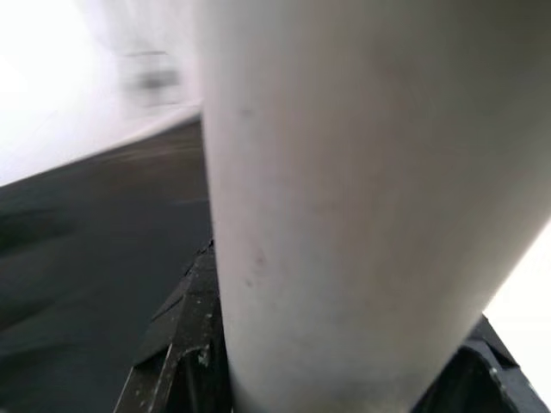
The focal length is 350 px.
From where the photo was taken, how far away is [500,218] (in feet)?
0.153

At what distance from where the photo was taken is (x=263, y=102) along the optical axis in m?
0.045

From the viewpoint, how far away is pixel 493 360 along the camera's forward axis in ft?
0.201

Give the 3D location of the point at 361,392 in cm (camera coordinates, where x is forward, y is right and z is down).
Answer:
(5.9, 1.4, 3.3)

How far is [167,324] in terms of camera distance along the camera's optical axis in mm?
63

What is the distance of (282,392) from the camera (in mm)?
59

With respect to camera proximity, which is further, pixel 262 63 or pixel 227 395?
pixel 227 395

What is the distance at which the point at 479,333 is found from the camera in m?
0.064

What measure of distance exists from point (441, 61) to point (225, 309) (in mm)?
48

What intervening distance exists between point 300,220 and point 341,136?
1.3 cm

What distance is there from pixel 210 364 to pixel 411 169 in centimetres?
4.6

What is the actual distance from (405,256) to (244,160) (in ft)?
0.086

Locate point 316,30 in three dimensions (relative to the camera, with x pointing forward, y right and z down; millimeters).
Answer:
(42, 5, -20)

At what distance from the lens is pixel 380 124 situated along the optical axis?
0.043 metres

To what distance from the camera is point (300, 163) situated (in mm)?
46

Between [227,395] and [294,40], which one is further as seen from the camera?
[227,395]

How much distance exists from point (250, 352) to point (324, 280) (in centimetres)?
1.9

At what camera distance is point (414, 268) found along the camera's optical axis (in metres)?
0.049

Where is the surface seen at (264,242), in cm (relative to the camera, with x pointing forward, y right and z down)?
(5.2, -0.2, 0.6)
